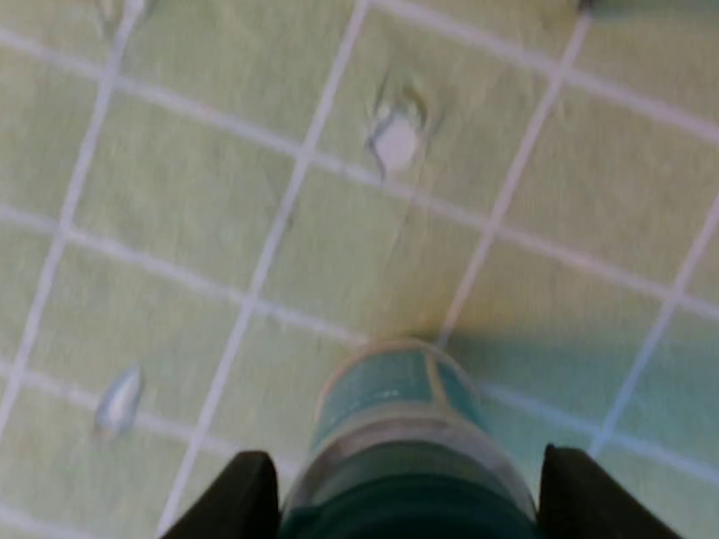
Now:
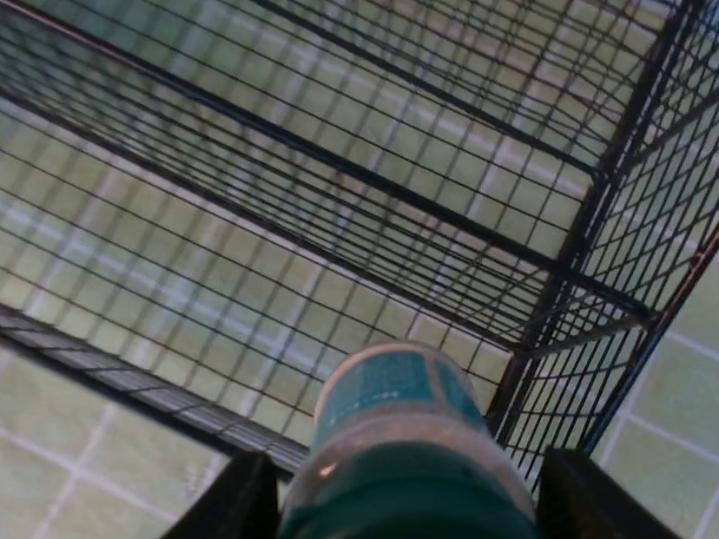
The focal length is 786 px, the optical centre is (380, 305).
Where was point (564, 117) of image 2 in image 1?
out of view
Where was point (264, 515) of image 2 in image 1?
on the gripper
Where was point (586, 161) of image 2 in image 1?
out of view
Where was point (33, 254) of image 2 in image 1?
out of view
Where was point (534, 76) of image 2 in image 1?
out of view
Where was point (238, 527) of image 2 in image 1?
on the gripper
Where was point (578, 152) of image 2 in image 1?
out of view
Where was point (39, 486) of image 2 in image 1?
out of view
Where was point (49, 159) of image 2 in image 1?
out of view
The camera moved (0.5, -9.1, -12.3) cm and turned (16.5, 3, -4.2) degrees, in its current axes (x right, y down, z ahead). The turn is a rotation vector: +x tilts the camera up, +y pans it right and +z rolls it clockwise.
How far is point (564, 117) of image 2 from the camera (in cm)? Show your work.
Match in image 1: out of view, so can't triangulate
Depth by eye ≈ 34.4 cm
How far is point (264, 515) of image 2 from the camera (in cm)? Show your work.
Match in image 1: it moves with the camera, so can't triangulate
Depth by eye ≈ 10.2 cm
